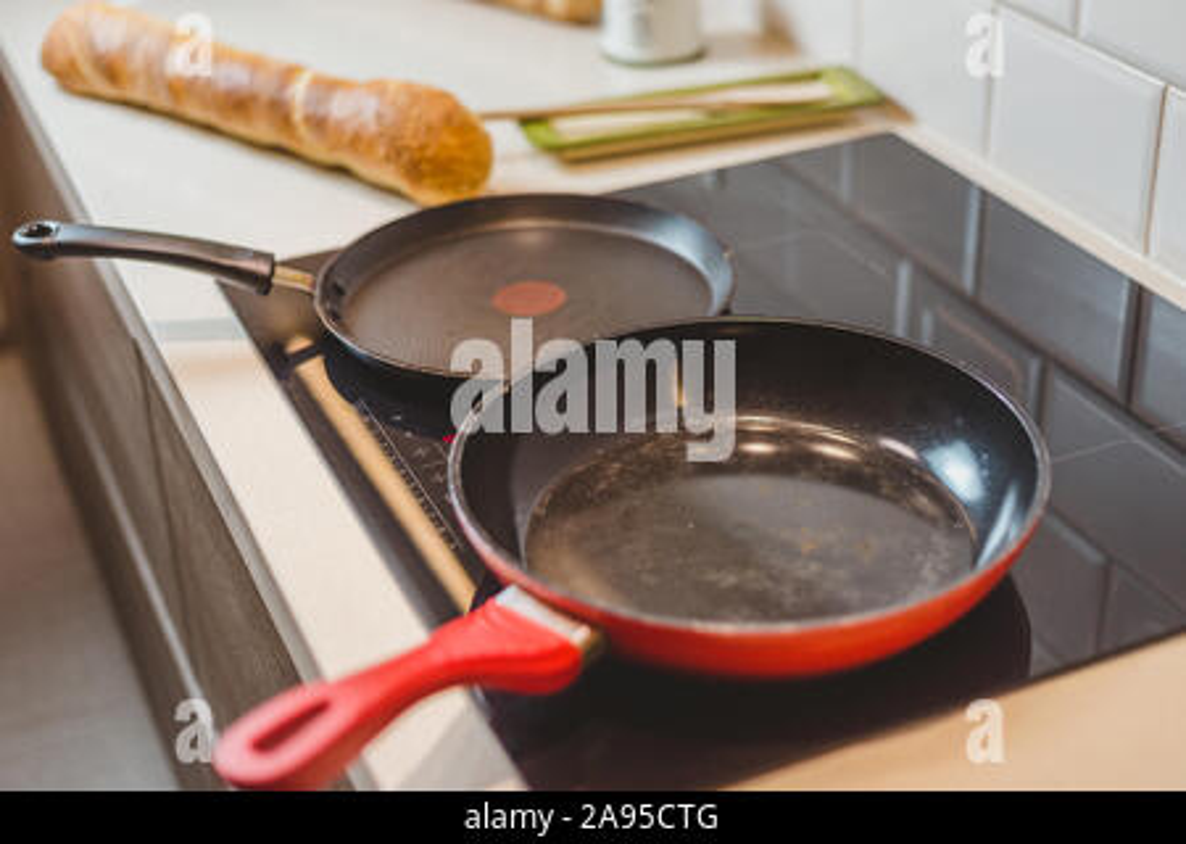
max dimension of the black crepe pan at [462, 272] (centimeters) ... 42.4
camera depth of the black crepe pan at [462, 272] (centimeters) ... 135.8
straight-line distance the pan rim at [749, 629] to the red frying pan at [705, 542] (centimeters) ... 13.7
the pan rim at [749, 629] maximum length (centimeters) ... 24.8
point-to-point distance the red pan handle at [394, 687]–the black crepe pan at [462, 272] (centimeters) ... 49.3
